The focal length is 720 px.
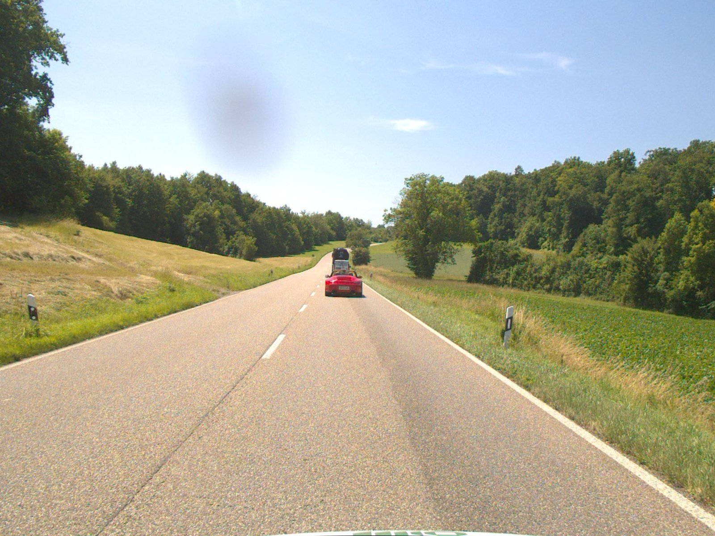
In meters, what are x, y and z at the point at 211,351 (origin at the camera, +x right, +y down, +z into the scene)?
(-2.61, 1.42, 13.00)

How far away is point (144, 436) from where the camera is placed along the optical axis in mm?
6576

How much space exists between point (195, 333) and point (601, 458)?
38.0 ft

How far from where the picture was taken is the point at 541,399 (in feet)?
27.9

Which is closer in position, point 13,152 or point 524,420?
point 524,420

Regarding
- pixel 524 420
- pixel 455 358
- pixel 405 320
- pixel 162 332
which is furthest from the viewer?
pixel 405 320

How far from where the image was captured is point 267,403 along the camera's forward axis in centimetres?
817

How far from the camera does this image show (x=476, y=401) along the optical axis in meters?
8.32

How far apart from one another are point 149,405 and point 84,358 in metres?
4.56

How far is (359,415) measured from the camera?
294 inches

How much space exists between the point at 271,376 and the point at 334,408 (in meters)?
2.50

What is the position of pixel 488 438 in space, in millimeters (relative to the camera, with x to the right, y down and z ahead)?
(1194, 1476, 6544)

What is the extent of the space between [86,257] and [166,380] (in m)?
32.8

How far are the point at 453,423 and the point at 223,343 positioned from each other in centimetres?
782

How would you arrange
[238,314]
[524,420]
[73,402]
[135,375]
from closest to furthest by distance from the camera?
[524,420], [73,402], [135,375], [238,314]

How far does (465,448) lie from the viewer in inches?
240

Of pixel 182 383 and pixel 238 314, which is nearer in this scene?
pixel 182 383

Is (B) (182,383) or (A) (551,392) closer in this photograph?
(A) (551,392)

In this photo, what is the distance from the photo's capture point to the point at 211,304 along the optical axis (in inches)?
1042

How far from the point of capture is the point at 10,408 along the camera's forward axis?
7.80 meters

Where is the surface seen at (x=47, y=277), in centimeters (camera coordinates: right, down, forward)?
(-990, 30, 2322)

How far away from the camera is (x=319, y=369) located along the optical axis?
10719 millimetres

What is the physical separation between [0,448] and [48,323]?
33.2 feet
